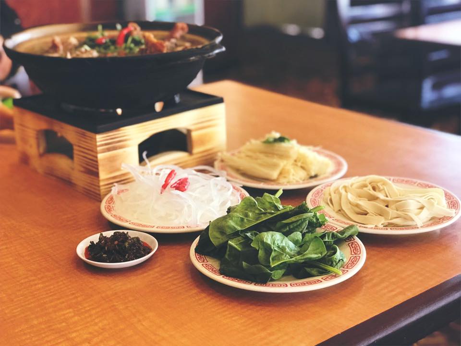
**Question:** Which one's nearer, the black wok or the plate of spinach leaves at (277,248)?
**Answer:** the plate of spinach leaves

**Question:** Compute the depth of the wooden stove stand in camera coordinates. Measure in inches. A rough figure will do.
**Answer:** 44 inches

**Question:** Tell me the distance between the wooden stove stand at (115,139) and the plate of spinach leaves at (277,248). Measure in inches. A rough figure will do.
**Answer:** 12 inches

**Question:** If I drew a straight line from the point at (54,121) to the black wok at (113,71), how long would it be? Measure in inches. A rough figure will do.
**Answer:** 5 inches

